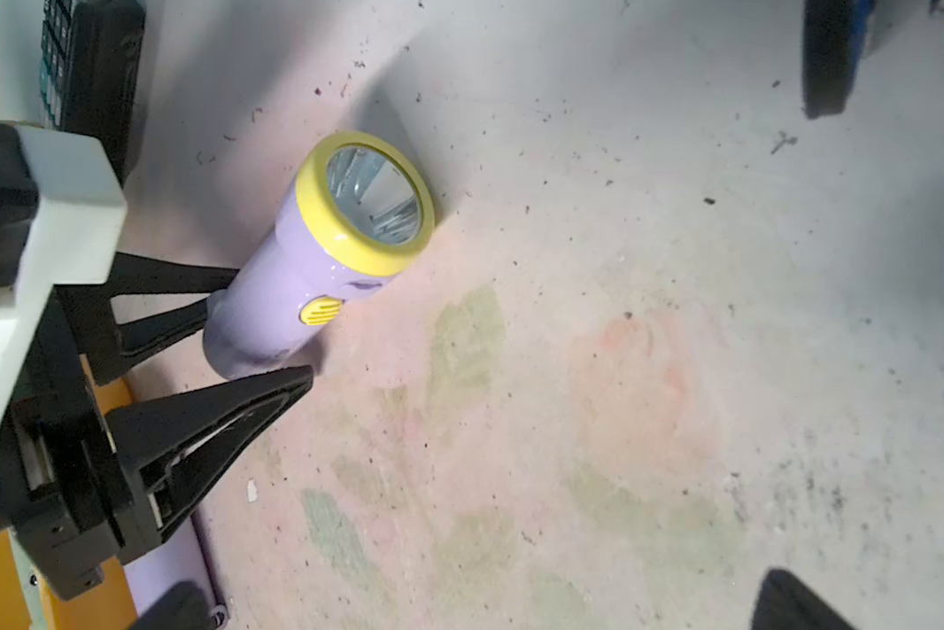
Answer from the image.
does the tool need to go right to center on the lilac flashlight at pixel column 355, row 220 Nope
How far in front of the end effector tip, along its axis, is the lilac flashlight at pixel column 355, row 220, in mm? Close to 116 mm.
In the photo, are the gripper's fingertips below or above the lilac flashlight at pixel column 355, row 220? In the photo, the gripper's fingertips are below the lilac flashlight at pixel column 355, row 220.
